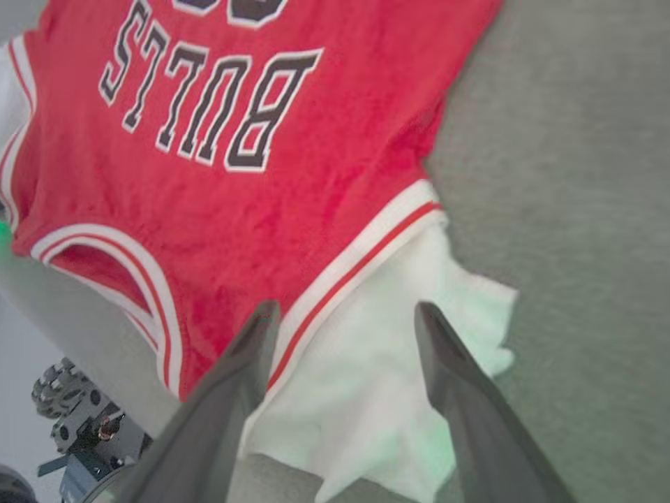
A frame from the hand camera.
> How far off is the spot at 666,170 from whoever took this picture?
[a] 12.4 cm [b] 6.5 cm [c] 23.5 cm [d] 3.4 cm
a
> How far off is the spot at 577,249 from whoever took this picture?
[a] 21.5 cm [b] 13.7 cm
b
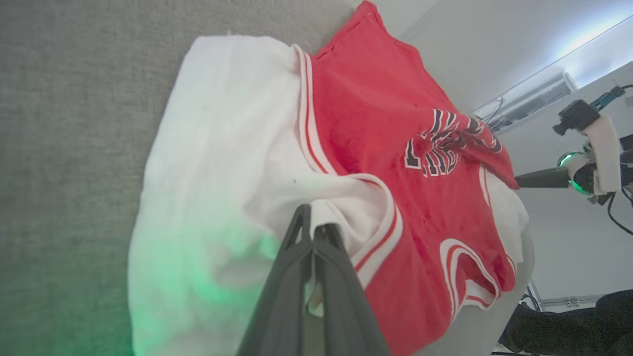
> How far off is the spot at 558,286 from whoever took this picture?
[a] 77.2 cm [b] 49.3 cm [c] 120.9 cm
c
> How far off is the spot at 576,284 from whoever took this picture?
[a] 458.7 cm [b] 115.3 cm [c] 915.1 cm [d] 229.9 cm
b
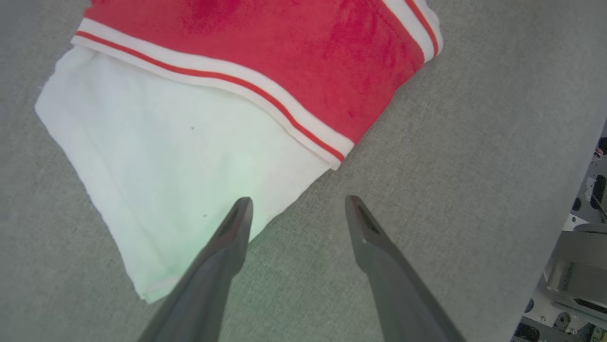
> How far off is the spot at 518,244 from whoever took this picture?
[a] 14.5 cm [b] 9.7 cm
a
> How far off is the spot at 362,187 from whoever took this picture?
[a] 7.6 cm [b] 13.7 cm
b
